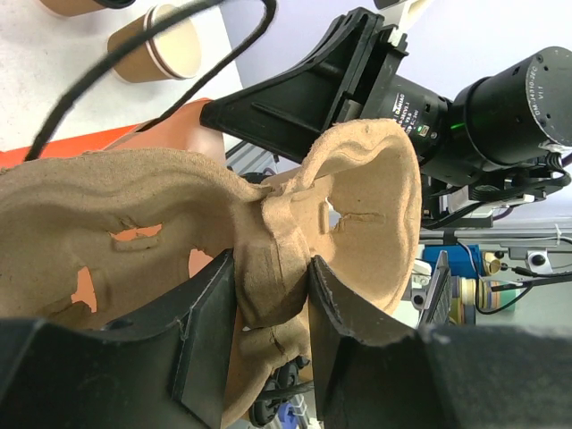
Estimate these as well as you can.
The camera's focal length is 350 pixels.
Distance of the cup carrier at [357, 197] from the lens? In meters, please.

0.197m.

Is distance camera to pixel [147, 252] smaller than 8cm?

No.

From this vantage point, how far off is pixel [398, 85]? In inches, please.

9.1in.

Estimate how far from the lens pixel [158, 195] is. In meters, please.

0.124m.

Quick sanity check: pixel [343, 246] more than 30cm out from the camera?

No.

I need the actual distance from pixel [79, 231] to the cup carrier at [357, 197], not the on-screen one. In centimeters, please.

13.6cm.

